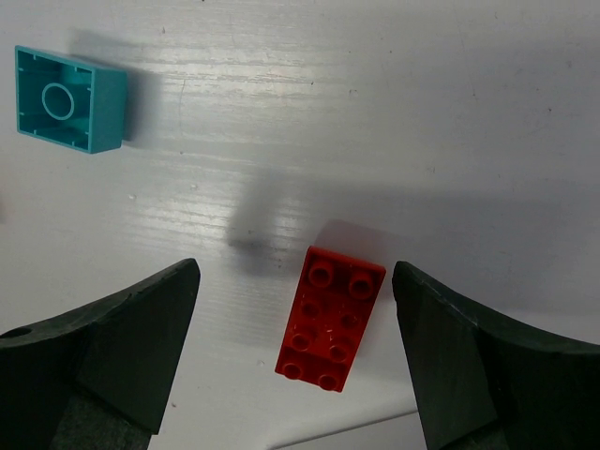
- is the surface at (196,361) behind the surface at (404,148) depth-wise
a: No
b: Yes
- b
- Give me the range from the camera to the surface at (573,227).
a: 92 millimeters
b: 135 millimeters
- b
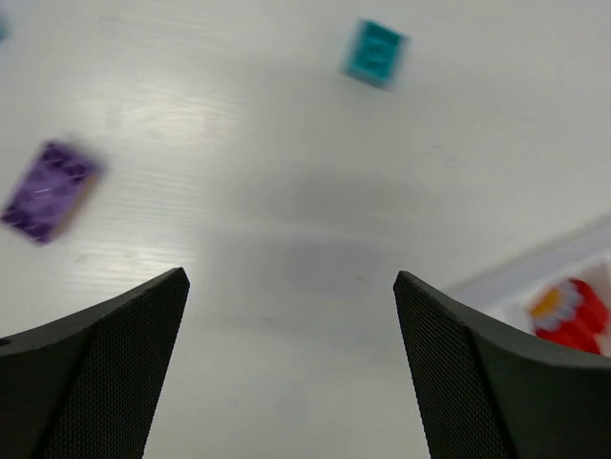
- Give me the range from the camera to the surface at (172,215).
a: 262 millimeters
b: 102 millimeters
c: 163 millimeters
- a
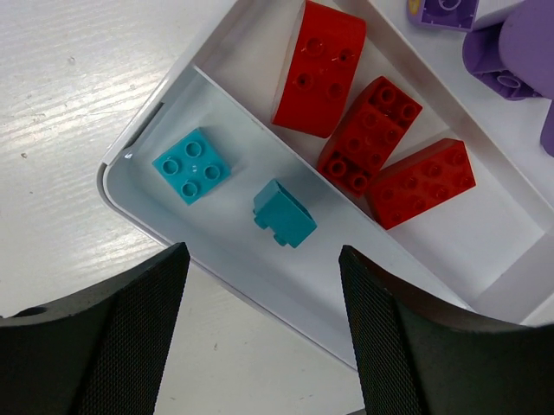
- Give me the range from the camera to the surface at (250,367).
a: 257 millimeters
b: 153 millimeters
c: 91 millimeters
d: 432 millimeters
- a
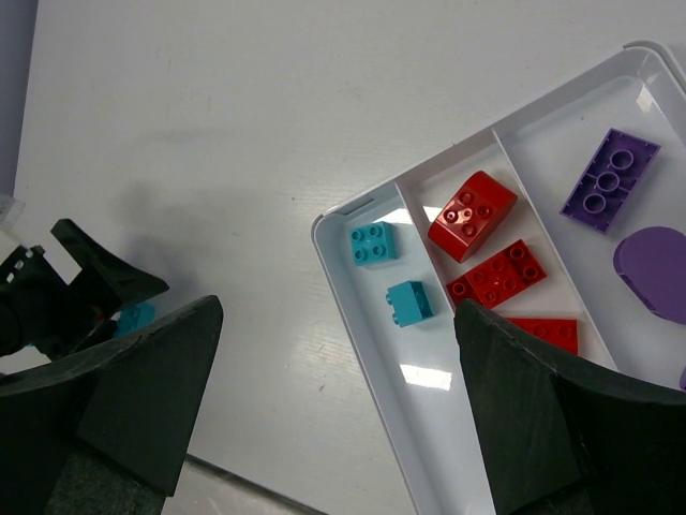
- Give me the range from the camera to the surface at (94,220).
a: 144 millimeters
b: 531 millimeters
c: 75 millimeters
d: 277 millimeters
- b
